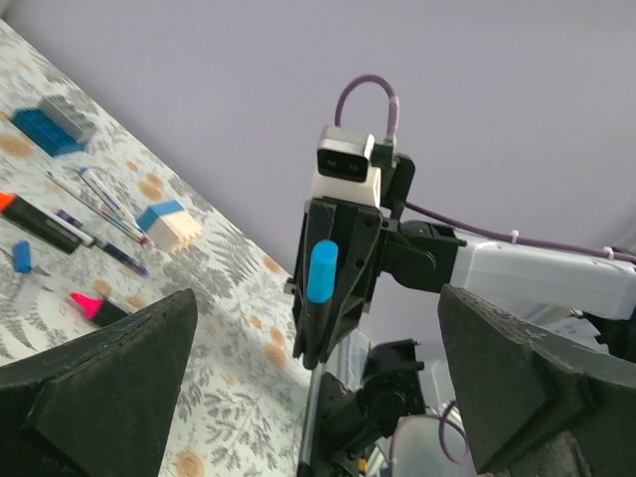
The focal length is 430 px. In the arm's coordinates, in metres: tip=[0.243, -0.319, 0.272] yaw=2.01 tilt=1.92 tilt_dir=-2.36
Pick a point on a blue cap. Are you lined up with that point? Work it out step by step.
Blue cap: pixel (325, 250)
Going straight down, the gripper lands: below the picture
Error right in the picture: about 0.025 m
Error up in the picture: about 0.117 m
Picture right, in the arm's axes = (cos(yaw), sin(yaw)) = (cos(2.01), sin(2.01)) = (-0.425, 0.905)
Picture up, in the arm's axes = (-sin(yaw), cos(yaw)) = (-0.905, -0.425)
Move = error right * picture right + error up * picture up = 0.025 * (-0.425, 0.905) + 0.117 * (-0.905, -0.425) = (-0.117, -0.027) m
Goal = tip + move = (0.243, -0.319) + (-0.117, -0.027) = (0.126, -0.346) m
Length of the move = sqrt((-0.117)^2 + (-0.027)^2) = 0.120 m
Lined up (within 0.02 m)? 0.120 >= 0.02, so no
